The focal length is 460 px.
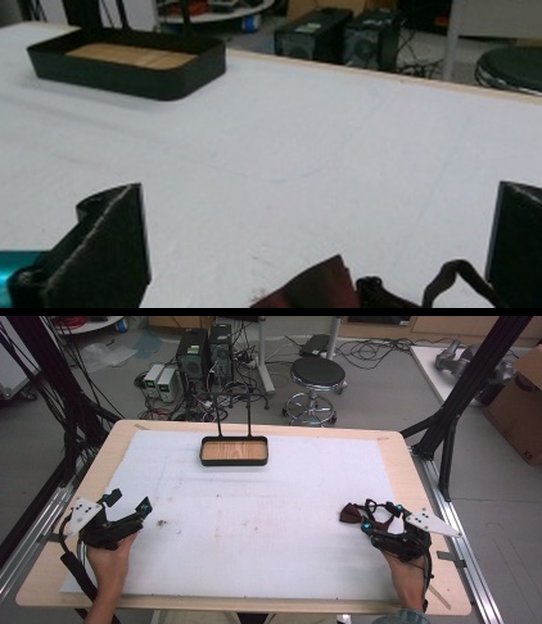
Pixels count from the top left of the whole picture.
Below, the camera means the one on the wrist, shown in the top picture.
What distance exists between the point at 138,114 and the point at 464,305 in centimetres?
29.9

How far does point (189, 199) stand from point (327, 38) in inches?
61.96

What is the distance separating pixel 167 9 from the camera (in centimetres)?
309.4

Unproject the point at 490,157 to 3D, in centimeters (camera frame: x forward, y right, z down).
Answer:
(30.9, 14.8, 0.2)

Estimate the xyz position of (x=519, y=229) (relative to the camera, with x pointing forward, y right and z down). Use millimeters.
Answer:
(94, 52, 16)

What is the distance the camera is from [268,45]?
9.307 ft

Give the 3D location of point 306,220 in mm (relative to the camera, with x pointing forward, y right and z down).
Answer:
(257, 20, 38)

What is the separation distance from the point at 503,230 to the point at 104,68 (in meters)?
0.406

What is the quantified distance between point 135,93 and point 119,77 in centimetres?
2.1

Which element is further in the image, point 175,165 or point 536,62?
point 536,62

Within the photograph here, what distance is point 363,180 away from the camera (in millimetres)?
291

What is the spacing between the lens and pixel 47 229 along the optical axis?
0.262 meters

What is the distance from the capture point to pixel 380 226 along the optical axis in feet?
0.818

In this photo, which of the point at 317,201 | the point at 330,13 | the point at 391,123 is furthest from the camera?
the point at 330,13

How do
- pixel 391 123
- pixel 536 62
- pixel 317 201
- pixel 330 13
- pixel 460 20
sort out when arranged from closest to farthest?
pixel 317 201, pixel 391 123, pixel 536 62, pixel 460 20, pixel 330 13

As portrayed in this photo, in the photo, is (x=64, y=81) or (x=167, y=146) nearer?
(x=167, y=146)

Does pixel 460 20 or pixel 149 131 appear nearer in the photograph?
pixel 149 131

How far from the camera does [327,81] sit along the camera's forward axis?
1.455ft

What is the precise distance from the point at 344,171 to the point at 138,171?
0.457ft

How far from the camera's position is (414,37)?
2.907 meters

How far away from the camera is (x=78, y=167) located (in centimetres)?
32.2

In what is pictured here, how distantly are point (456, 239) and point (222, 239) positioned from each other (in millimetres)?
124

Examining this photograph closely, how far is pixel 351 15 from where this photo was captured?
1.930 metres
